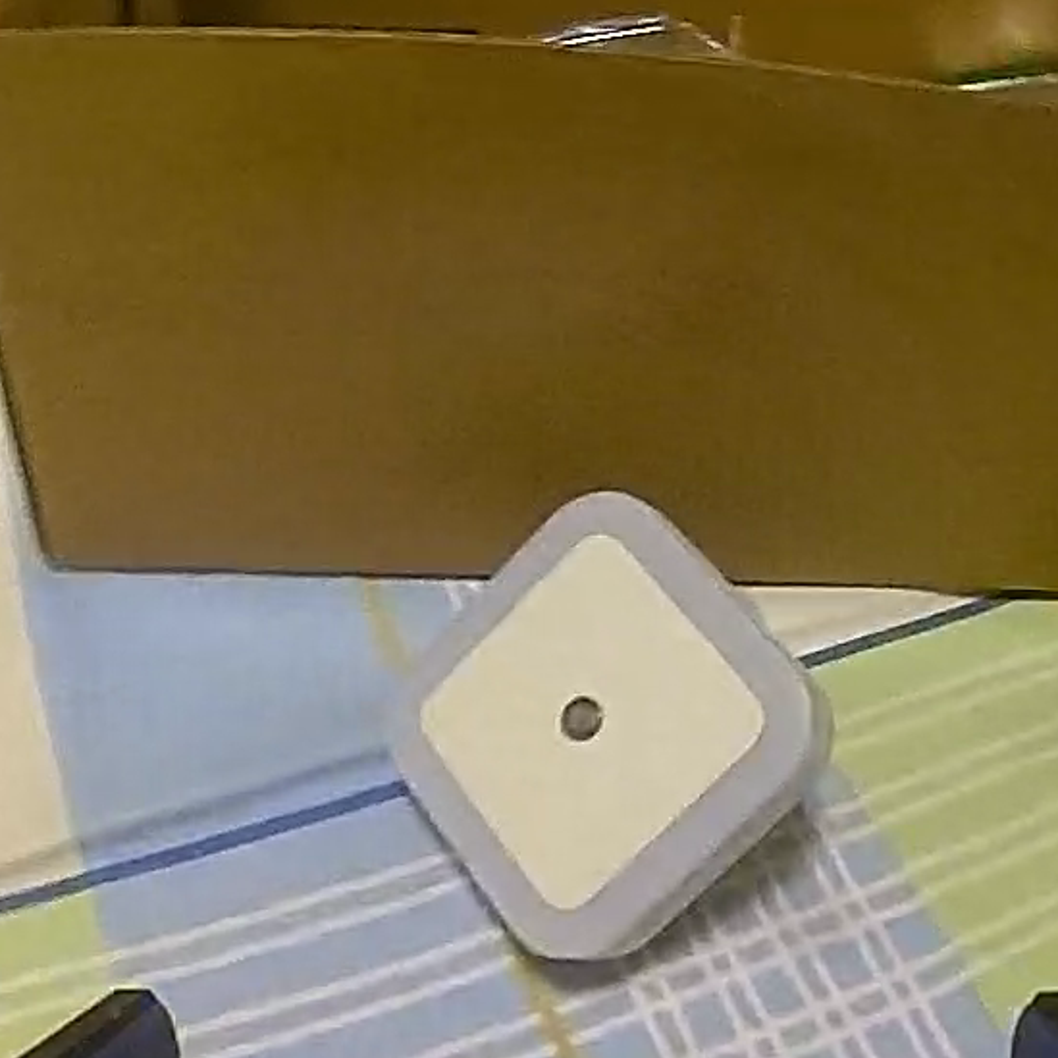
Query: Edge to edge, how wide is the white night light near <611, 723>? Use cm.
Result: About 6.8 cm
Query: Distance between the white night light near <611, 723> and the cardboard box near <737, 305> please
Use cm.
Result: About 7.4 cm
